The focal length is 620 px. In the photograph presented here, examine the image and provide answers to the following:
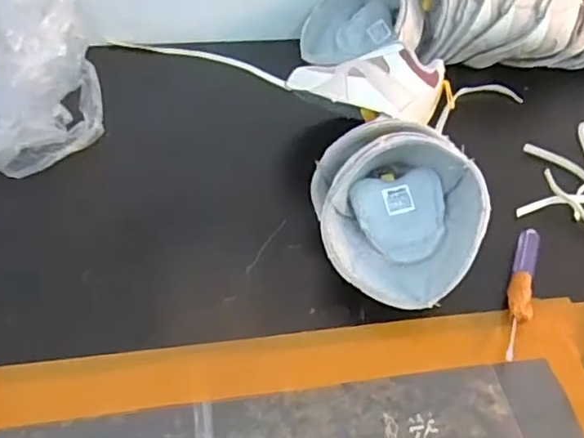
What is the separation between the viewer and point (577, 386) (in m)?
0.397

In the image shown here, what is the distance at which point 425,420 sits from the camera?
0.376m

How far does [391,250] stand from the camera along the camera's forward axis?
0.443 metres

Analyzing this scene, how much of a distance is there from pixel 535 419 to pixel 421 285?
0.366 feet

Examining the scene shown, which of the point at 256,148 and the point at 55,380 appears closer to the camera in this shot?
the point at 55,380

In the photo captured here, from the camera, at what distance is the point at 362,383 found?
1.298 feet

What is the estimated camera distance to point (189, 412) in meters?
0.375

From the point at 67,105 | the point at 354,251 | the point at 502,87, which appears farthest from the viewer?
the point at 502,87

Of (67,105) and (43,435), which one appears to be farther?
(67,105)

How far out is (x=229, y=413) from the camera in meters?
0.376

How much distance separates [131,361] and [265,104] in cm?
37.0

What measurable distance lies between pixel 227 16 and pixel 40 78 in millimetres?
245

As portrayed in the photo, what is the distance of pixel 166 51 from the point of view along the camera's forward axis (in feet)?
2.197

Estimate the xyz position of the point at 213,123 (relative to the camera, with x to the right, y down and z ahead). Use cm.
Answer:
(-8.6, -10.4, 68.1)

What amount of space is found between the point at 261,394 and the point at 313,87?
0.820 ft

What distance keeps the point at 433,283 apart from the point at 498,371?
0.072 m

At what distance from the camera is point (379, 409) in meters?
0.381

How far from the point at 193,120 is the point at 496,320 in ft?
1.296

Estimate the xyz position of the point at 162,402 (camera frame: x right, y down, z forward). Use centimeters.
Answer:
(-7.8, 11.1, 37.8)

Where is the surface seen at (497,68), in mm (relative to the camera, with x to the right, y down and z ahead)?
(230, -169, 685)

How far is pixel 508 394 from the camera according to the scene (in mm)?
393

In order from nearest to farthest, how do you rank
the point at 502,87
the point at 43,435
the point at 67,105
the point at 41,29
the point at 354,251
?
1. the point at 43,435
2. the point at 354,251
3. the point at 41,29
4. the point at 67,105
5. the point at 502,87

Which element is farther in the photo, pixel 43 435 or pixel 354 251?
pixel 354 251
